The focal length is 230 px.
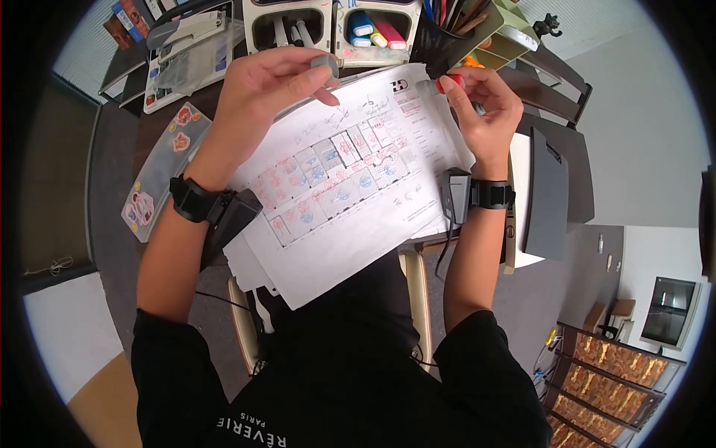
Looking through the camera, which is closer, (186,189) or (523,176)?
(186,189)

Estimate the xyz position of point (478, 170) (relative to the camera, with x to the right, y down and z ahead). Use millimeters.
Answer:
(139, -67, 259)

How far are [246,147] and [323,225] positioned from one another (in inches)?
4.85

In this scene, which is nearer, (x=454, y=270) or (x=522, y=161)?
(x=454, y=270)

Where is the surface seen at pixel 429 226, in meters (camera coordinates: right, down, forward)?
(0.084, 0.003, 0.302)

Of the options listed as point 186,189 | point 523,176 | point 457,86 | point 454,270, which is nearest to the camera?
point 186,189

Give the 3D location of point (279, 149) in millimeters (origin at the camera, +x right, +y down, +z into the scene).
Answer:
(-102, -87, 244)

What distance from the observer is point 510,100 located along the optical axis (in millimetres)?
176

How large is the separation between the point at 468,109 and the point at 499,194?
11.2 centimetres

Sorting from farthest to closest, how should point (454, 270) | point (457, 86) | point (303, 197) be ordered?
point (454, 270)
point (303, 197)
point (457, 86)

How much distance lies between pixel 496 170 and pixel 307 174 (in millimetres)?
224

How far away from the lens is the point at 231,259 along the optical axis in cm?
24.3

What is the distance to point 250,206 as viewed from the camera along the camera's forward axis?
204 millimetres

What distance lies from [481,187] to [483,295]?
0.164 metres

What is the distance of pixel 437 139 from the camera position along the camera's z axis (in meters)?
0.292

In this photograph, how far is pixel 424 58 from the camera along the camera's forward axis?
27.8 cm

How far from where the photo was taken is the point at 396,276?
553 mm

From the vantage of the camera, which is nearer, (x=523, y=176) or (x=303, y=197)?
(x=303, y=197)

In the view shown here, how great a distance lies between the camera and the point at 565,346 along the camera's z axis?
153.8 cm

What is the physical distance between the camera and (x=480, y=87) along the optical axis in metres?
0.218

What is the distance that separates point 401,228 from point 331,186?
0.099 meters

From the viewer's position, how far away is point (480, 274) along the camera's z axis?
0.976 ft

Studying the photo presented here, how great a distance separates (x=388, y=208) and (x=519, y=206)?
35.4 centimetres
